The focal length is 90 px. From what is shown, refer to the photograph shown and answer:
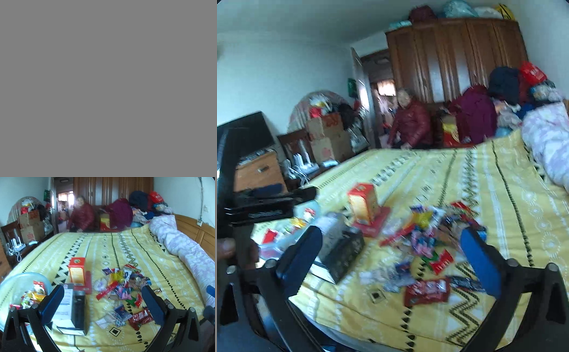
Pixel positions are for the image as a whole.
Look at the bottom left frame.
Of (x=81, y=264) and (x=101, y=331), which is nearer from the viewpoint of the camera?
(x=101, y=331)

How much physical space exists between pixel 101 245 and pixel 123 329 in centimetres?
79.0

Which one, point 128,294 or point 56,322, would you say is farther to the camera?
point 128,294

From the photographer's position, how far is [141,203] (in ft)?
4.410

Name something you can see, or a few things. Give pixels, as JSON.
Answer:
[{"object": "bowl", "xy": [18, 280]}]

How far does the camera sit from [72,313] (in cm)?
23.7

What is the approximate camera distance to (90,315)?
1.134 ft

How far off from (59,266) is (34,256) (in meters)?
0.346

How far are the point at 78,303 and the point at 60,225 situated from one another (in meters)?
2.384

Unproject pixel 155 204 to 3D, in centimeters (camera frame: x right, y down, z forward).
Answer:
(93.3, -112.1, 130.5)

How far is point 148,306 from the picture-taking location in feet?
0.290

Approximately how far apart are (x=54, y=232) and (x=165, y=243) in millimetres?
2233

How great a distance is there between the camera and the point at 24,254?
37.79 inches

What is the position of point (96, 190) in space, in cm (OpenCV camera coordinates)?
(-21.6, -160.6, 151.9)

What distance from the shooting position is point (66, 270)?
22.16 inches

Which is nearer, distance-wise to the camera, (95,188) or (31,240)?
(31,240)

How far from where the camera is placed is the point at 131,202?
1.470 meters

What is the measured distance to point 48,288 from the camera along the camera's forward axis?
0.295m
